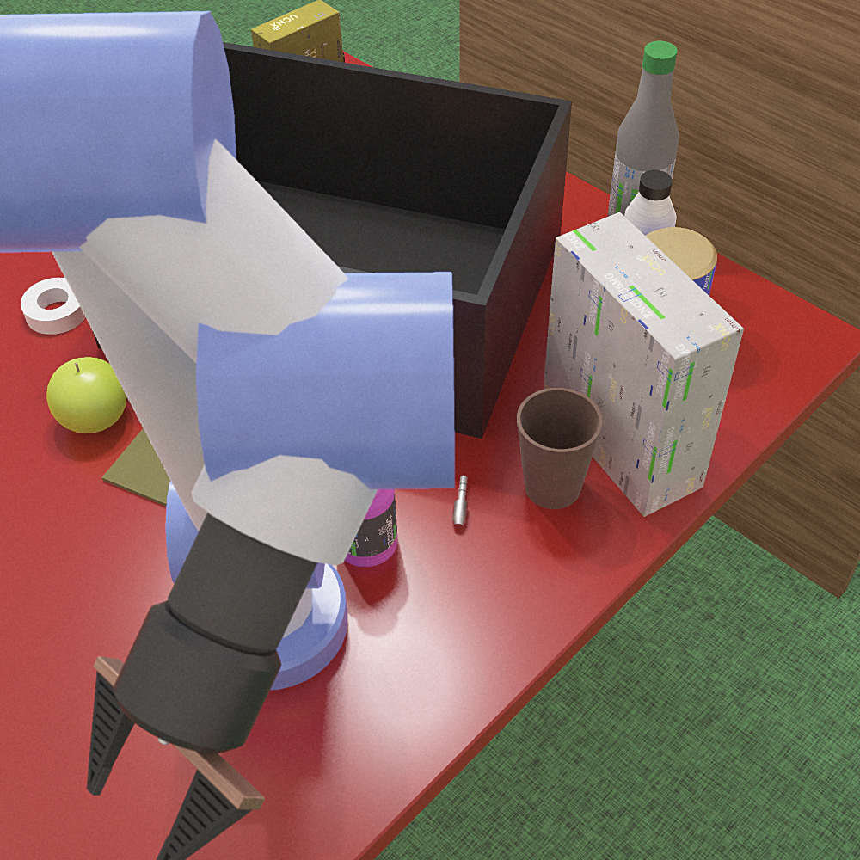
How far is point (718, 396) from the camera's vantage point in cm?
95.6

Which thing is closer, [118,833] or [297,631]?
[118,833]

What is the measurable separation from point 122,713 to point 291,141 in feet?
2.859

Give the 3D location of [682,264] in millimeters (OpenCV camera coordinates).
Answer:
(231, -152, 1085)

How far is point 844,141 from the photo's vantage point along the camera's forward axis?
1.405m

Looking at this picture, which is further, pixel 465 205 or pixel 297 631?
pixel 465 205

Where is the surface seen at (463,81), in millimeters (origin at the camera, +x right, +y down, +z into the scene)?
(52, -539, 1828)

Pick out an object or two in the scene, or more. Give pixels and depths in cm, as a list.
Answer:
- plug [460, 506]: 103.2 cm
- cup [556, 429]: 104.1 cm

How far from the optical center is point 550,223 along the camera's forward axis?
3.927 feet

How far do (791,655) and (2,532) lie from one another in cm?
125.9

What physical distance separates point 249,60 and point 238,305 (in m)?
0.833

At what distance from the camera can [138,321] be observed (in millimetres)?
548

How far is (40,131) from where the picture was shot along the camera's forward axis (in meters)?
0.441

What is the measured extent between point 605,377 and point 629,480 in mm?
98

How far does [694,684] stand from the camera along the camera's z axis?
1.808 metres

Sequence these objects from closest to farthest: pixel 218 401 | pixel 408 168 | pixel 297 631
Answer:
pixel 218 401, pixel 297 631, pixel 408 168

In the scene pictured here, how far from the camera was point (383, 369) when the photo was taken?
46.8 cm

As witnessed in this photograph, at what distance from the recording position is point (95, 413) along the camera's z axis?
42.13 inches
